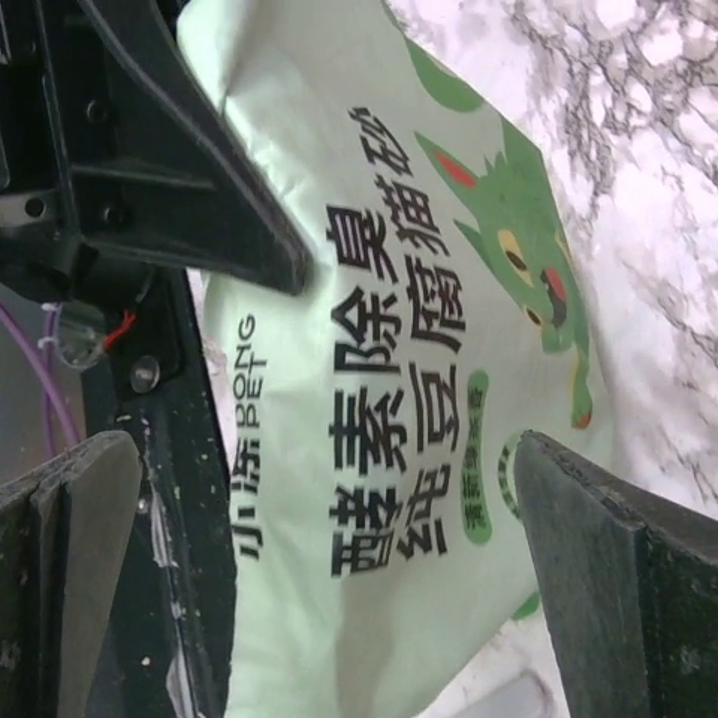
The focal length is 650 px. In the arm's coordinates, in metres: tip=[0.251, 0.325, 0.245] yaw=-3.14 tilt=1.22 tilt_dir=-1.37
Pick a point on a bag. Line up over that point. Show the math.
Bag: at (425, 358)
Where the gripper would land: (369, 458)
Gap right in the picture: about 0.010 m
Gap up in the picture: about 0.031 m
Picture right, in the arm's axes = (cos(yaw), sin(yaw)) = (cos(-3.14), sin(-3.14)) = (-1.000, -0.002)
Picture up, in the arm's axes = (-sin(yaw), cos(yaw)) = (0.002, -1.000)
Move = gap right * picture right + gap up * picture up = 0.010 * (-1.000, -0.002) + 0.031 * (0.002, -1.000) = (-0.010, -0.031) m
Target = tip + move = (0.251, 0.325) + (-0.010, -0.031) = (0.241, 0.294) m
Length of the move = sqrt((-0.010)^2 + (-0.031)^2) = 0.033 m
Lined up already (within 0.02 m)? 0.033 >= 0.02, so no
